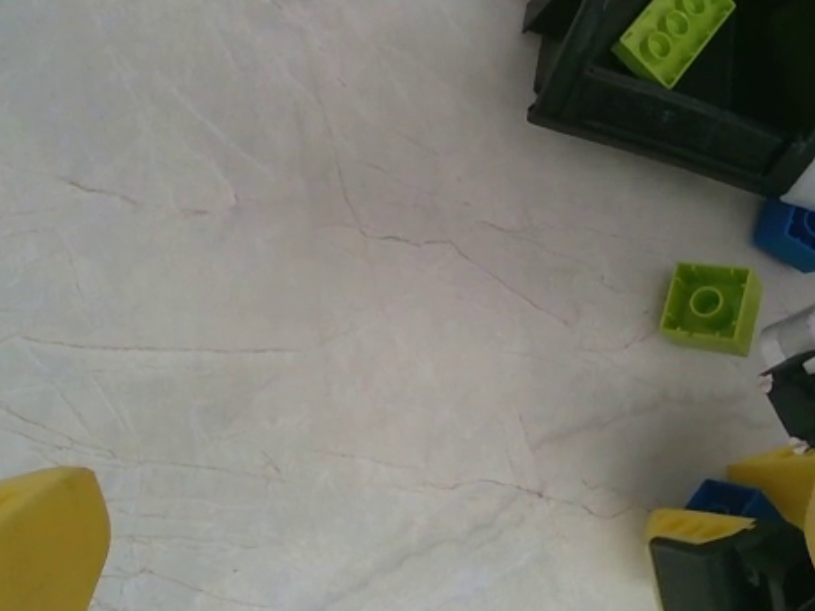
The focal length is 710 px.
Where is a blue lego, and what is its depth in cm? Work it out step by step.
Pixel: (805, 239)
Edge pixels: (791, 266), (808, 211)
Size in pixels = sqrt((808 - 791)**2 + (266 - 211)**2) = 58 px
True size ~ 2.6 cm
Depth = focal length * true size / size in pixels = 710 * 2.6 / 58 = 31.8 cm
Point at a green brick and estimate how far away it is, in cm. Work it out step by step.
Pixel: (681, 20)
Edge pixels: (649, 4), (701, 50)
Size in pixels = sqrt((701 - 649)**2 + (50 - 4)**2) = 69 px
True size ~ 3.2 cm
Depth = focal length * true size / size in pixels = 710 * 3.2 / 69 = 32.9 cm
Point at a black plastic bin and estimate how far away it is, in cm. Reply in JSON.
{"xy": [772, 86], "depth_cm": 30.9}
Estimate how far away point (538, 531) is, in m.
0.266
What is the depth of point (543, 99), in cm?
26.3
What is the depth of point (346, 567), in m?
0.242
